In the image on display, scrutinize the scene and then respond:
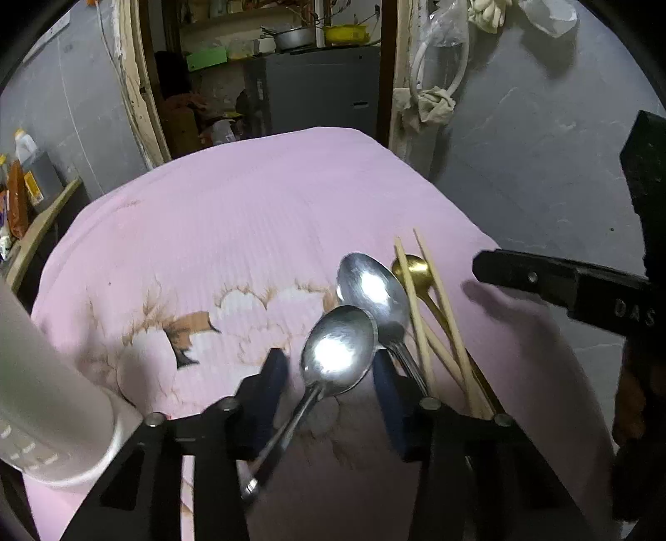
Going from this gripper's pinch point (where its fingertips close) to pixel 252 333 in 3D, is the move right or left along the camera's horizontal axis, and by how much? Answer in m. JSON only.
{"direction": "left", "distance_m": 0.041}

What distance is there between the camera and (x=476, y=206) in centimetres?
64.5

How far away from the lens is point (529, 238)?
1.620ft

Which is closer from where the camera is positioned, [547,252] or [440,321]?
[440,321]

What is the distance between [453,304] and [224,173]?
248 millimetres

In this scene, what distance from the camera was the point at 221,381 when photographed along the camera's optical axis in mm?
115

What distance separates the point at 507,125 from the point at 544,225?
263mm

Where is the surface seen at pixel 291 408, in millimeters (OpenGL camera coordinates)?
(-17, -54, -107)

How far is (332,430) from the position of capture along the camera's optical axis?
0.328 feet

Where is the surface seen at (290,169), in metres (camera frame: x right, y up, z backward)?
(-0.039, 0.122, -0.239)

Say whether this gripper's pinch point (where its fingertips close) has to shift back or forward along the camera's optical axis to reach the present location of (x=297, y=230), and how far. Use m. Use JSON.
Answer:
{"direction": "forward", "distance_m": 0.052}

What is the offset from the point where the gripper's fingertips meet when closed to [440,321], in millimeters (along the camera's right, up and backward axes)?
(64, 17, -5)

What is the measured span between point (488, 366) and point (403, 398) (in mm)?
74

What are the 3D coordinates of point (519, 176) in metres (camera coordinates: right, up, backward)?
(0.470, 0.281, -0.455)

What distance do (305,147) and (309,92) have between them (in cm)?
76.0

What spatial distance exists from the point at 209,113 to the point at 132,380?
5.709 feet

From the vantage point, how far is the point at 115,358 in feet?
0.383

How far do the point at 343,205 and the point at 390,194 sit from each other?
0.049 meters

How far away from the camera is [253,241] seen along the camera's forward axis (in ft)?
0.577

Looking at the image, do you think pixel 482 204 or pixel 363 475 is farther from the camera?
pixel 482 204

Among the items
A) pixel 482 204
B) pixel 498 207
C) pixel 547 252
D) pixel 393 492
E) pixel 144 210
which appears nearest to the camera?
pixel 393 492

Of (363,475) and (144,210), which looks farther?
(144,210)

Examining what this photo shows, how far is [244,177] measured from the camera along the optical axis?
23.2cm

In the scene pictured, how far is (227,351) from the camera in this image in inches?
4.94

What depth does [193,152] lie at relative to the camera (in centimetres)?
115.8

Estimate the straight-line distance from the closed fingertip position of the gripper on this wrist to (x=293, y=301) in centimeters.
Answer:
3.8

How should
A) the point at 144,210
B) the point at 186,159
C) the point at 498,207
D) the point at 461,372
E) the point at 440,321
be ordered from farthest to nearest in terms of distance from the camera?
1. the point at 498,207
2. the point at 186,159
3. the point at 144,210
4. the point at 440,321
5. the point at 461,372
